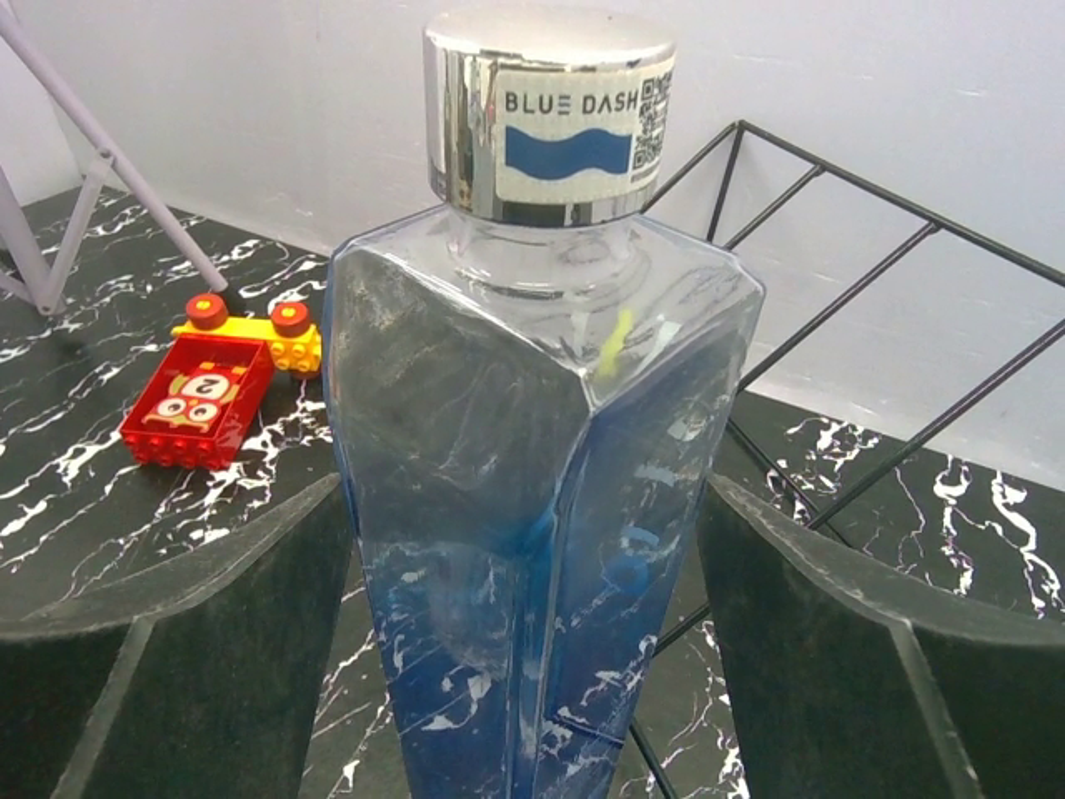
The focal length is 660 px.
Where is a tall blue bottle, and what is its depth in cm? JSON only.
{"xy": [533, 500], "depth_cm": 10.5}
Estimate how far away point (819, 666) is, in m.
0.085
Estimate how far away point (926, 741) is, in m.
0.063
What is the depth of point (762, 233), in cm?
48.3
